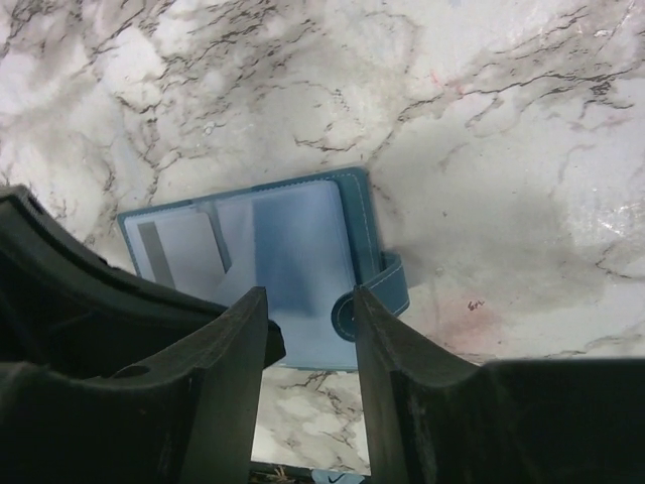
Point x=216, y=263 lies at roughly twenty-two centimetres from the camera.
From the lens, point x=19, y=291 is about eleven centimetres away.
The vector from point x=216, y=263 to point x=314, y=220 has a length of seven centimetres.
Point x=314, y=220 appears at a camera distance of nineteen centimetres.
Point x=407, y=114 appears at a camera distance of seventeen centimetres.
